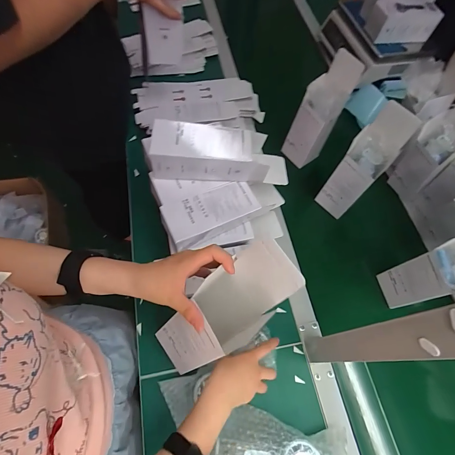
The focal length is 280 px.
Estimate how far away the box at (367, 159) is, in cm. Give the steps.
Edges: (407, 109), (325, 210)
Real size ≈ 25.9 cm
Size in the image = √((407 - 325)² + (210 - 109)²) = 130 px
Depth = focal length · real size / size in the image = 280 · 25.9 / 130 = 55.8 cm
